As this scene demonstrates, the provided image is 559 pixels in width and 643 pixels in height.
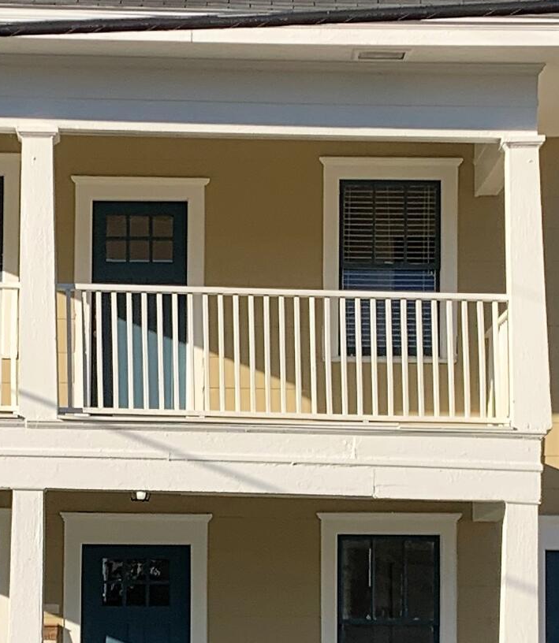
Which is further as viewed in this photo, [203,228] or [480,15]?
[203,228]

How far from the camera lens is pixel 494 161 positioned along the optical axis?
14965 mm

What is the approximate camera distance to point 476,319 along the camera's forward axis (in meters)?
15.2

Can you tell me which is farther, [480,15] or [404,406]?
[404,406]

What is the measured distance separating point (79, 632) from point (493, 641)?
137 inches

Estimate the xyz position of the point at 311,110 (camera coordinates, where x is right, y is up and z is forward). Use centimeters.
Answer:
(24, 161, 1401)

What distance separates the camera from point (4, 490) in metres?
14.2

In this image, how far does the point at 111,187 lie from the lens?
51.1ft

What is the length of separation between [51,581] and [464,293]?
4.22 meters

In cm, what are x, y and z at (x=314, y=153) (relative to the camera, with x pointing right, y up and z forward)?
(30, 145, 1576)

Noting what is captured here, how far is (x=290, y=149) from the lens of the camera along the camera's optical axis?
15.8m

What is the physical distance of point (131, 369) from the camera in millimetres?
13165

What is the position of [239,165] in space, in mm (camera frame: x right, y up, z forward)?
(-349, 1347, 15714)

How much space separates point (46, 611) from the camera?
597 inches

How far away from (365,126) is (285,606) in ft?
13.6

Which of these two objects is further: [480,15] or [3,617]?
[3,617]

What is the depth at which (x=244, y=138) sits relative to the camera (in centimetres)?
1412

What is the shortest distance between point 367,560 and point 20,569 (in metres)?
3.60

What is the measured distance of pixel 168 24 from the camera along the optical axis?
10.1 m

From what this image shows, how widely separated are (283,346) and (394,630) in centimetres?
319

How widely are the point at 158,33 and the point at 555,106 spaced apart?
3715mm
